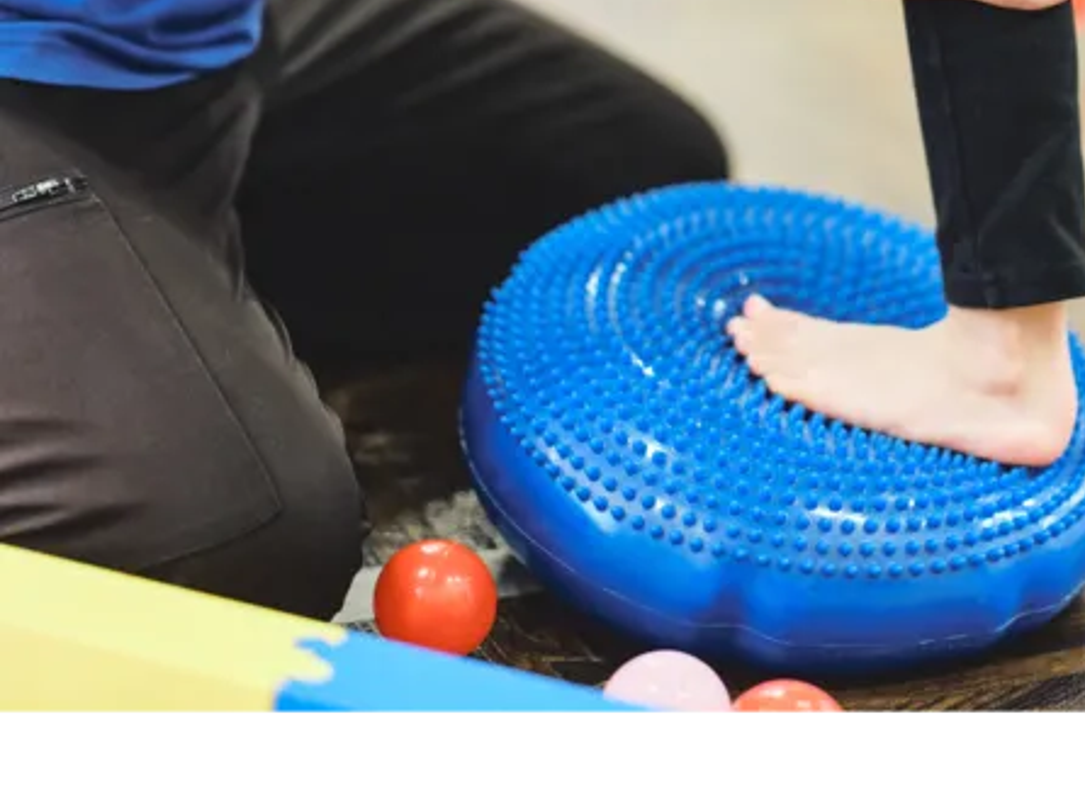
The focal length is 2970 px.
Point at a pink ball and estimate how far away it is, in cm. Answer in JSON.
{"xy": [670, 686], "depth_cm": 148.2}
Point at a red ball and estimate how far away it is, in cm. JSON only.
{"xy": [436, 596], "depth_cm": 154.4}
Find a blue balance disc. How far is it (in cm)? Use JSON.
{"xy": [745, 463], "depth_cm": 154.7}
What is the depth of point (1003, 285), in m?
1.54
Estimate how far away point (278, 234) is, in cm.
183.8
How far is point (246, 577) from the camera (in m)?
1.52
